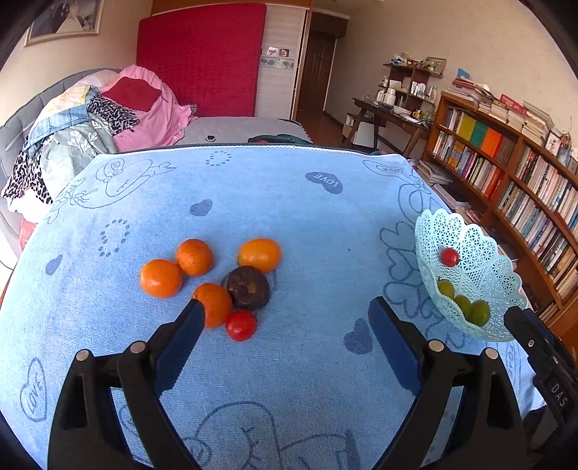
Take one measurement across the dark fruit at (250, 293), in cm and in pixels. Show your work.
True size ~ 4.1 cm
Opposite edges: (237, 267), (258, 308)
Apparent size = sqrt((258 - 237)**2 + (308 - 267)**2) = 46 px
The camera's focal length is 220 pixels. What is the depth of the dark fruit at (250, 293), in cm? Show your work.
Depth = focal length * true size / apparent size = 220 * 4.1 / 46 = 19.6 cm
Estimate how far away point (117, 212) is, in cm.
25.3
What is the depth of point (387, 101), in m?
1.773
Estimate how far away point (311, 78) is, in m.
4.209
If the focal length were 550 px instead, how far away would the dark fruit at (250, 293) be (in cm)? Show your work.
Depth = focal length * true size / apparent size = 550 * 4.1 / 46 = 49.0 cm
